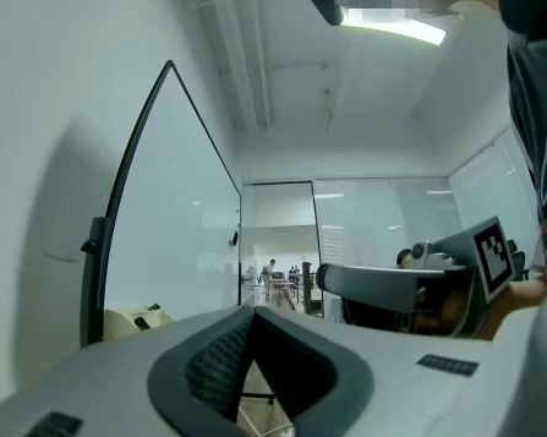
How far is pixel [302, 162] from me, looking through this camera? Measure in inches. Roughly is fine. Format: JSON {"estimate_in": 107}
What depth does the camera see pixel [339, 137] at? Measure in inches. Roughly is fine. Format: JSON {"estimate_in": 111}
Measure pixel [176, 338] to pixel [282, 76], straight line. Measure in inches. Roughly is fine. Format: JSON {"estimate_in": 114}
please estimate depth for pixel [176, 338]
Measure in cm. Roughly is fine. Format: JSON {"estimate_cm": 6}
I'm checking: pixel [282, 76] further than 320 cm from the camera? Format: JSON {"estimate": false}
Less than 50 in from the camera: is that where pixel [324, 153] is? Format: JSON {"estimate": false}
